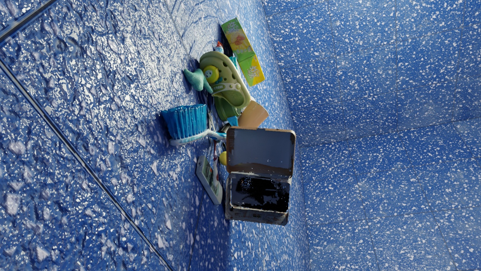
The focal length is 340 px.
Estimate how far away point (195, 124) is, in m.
0.77
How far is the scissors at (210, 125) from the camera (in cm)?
94.8
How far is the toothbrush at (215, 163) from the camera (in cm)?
87.6
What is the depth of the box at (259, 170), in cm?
91.8
